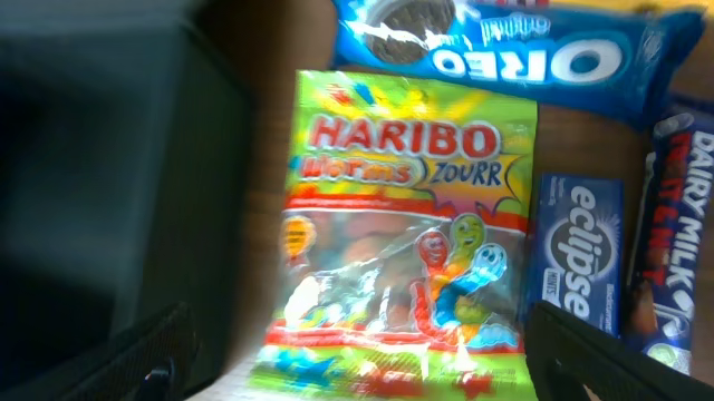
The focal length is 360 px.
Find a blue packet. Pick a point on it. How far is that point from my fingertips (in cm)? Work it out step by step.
Where the fingertips would meet: at (352, 331), depth ≈ 9.5 cm
Blue packet: at (584, 59), depth ≈ 17.4 cm
Ahead = object depth − fingertip depth = 17.4 − 9.5 = 7.9 cm
Right of the fingertips ≈ 11.2 cm
Down from the fingertips ≈ -10.3 cm
Straight-line distance = √(ahead² + right² + down²) = √(7.9² + 11.2² + (-10.3)²) = 17.1 cm
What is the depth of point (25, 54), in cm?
20.3
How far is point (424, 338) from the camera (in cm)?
17.5
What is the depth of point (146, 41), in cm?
18.1
